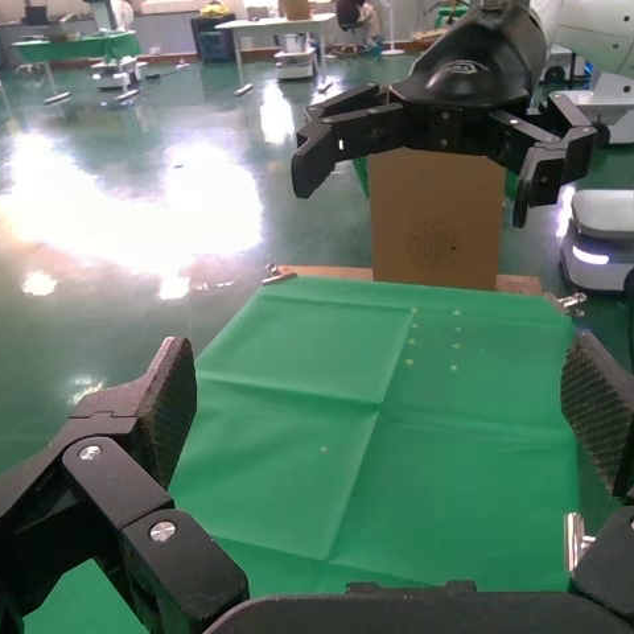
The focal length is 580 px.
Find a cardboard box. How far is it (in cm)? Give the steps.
Pixel: (435, 190)
Opposite edges: (371, 213), (501, 223)
Size in the image = √((501 - 371)² + (223 - 213)²) = 130 px
Real size ≈ 41.1 cm
Distance = focal length × real size / size in the image = 580 × 41.1 / 130 = 183.4 cm
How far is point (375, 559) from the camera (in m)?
0.64
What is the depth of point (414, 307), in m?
1.09
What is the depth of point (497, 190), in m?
1.74
